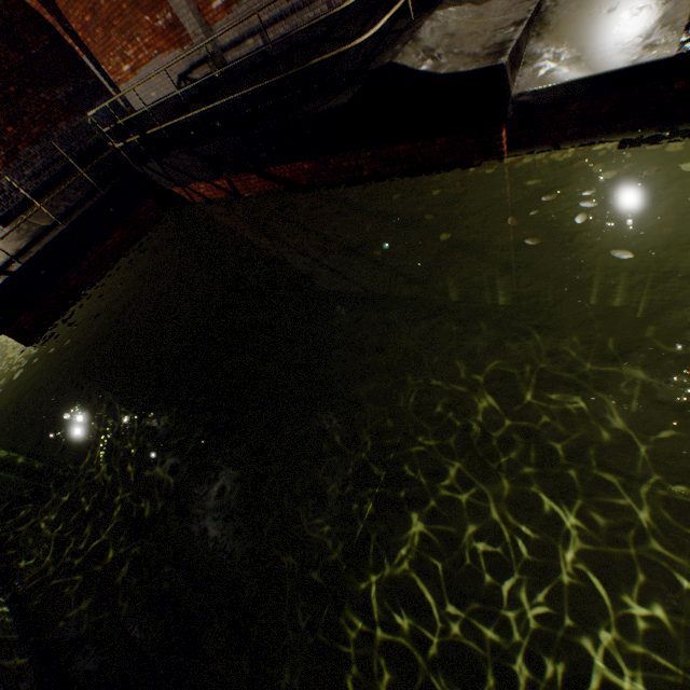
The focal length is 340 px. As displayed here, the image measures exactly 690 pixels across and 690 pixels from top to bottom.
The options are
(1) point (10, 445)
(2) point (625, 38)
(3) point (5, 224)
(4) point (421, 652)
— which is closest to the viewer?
(2) point (625, 38)

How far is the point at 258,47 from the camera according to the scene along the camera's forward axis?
729cm

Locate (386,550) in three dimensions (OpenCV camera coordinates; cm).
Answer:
(74, 365, 613)

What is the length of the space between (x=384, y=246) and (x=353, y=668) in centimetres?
735

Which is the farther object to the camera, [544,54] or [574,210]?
[574,210]

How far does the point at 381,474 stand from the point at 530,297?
4.58 meters

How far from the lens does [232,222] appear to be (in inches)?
356

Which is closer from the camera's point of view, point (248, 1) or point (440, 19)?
point (440, 19)

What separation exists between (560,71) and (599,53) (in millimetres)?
374

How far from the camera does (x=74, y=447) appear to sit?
11578 millimetres

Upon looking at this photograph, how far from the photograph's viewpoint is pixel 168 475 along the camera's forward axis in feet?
29.7

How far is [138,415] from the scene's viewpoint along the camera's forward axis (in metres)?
9.91

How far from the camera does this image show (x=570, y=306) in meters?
6.34

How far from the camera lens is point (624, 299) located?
229 inches

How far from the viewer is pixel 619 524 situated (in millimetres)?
5113

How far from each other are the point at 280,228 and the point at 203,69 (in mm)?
4281

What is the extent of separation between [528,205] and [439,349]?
332 cm

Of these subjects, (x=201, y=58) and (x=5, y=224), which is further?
(x=5, y=224)

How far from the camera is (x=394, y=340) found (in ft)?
27.2

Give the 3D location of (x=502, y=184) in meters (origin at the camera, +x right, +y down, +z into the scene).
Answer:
(2.28, -2.31, 4.98)

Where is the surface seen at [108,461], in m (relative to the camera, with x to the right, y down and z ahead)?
(-7.11, 3.52, 10.37)

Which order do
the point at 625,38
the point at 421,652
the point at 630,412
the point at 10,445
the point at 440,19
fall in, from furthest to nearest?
the point at 10,445 → the point at 630,412 → the point at 421,652 → the point at 440,19 → the point at 625,38

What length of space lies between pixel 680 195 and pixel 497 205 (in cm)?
206
